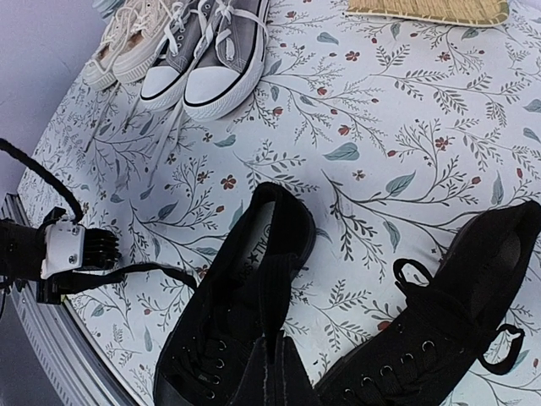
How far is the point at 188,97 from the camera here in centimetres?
29.6

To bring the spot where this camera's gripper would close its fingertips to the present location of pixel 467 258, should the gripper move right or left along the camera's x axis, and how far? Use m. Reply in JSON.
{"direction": "right", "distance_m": 0.128}

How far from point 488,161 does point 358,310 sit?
0.181 meters

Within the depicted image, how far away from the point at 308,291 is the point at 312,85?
21.4 centimetres

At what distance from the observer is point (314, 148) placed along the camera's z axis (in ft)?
0.909

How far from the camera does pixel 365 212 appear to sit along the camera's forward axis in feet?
0.799

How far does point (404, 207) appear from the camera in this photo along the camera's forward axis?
232 mm

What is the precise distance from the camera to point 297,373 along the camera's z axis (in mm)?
69

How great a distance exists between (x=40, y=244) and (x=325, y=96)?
33.2cm

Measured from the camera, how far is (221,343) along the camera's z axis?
0.679 feet

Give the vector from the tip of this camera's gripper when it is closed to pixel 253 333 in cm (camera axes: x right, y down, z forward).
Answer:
(-1.6, 5.1, 11.7)

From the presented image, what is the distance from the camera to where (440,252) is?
211 mm

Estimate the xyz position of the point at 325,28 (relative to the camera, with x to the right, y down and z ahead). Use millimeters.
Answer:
(68, -220, 317)

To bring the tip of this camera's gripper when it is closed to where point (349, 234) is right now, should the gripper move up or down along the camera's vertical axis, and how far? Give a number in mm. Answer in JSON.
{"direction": "up", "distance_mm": 23}

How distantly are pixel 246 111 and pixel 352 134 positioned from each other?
125 millimetres

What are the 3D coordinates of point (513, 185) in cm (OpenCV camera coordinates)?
(22.1, -1.4, 19.9)

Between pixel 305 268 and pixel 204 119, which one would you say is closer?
pixel 305 268

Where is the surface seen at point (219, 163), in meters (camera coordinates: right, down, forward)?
(-0.058, -0.041, 0.311)

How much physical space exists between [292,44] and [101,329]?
0.446 metres

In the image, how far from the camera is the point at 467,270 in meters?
0.153

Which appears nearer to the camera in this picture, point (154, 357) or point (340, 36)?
point (154, 357)

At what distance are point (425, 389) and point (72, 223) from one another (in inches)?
12.30

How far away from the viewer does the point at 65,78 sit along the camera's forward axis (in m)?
0.566

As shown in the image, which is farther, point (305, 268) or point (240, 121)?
point (240, 121)

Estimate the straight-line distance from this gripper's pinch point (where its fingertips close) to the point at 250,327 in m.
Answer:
0.127
